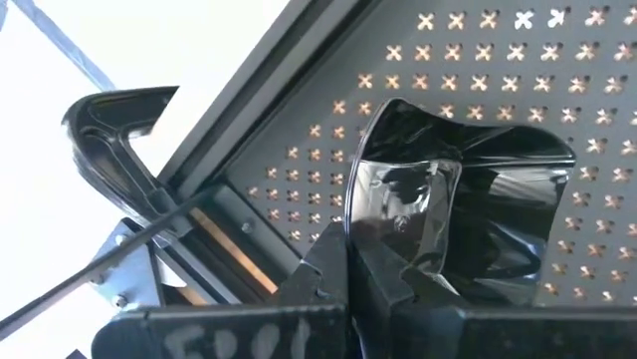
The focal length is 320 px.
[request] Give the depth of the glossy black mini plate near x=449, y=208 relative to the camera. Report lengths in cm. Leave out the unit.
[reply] 13.2
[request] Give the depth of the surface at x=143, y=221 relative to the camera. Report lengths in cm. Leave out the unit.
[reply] 14.8
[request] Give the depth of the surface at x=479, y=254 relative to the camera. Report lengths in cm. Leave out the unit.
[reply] 13.6
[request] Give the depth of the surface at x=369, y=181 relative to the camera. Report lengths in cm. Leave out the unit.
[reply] 11.8
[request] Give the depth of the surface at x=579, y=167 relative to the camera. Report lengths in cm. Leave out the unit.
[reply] 12.8
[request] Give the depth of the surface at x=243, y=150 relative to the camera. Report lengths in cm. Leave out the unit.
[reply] 16.0
